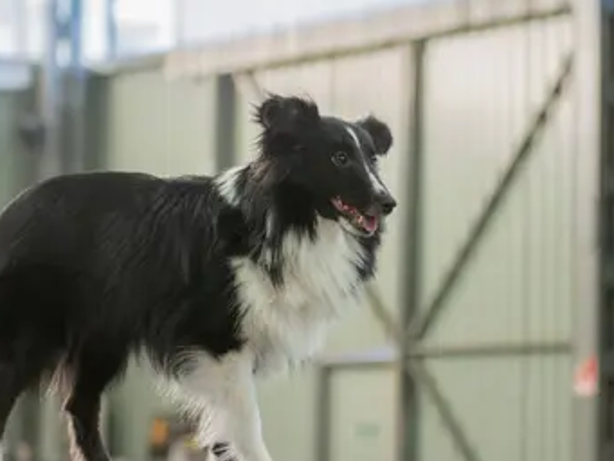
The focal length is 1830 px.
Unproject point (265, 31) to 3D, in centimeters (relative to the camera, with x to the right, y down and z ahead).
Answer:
(-31, -148, 1358)

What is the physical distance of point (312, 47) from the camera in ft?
43.4

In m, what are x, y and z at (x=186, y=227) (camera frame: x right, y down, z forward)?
(-0.31, -0.01, 4.64)

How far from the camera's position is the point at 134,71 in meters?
14.7

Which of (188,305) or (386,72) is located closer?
(188,305)

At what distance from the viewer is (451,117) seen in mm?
12310

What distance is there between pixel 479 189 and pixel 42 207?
24.5ft

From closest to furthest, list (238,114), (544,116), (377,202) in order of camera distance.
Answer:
1. (377,202)
2. (544,116)
3. (238,114)

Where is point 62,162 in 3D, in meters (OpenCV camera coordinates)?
(-1.97, -0.54, 14.73)

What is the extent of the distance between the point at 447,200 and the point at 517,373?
133 cm

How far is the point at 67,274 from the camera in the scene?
480cm

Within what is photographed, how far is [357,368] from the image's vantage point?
12.7 meters

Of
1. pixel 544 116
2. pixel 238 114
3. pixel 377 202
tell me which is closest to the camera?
pixel 377 202

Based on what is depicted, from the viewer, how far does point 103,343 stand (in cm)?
483

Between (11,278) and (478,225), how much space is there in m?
7.49

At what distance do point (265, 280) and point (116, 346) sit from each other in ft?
1.66

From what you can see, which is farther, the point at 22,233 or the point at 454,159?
the point at 454,159

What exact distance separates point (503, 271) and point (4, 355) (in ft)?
24.1

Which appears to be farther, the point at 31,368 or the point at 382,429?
the point at 382,429

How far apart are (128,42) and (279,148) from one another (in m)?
10.3

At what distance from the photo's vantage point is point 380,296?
41.4 ft

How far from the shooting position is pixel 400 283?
41.0 feet

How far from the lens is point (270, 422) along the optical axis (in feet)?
44.0
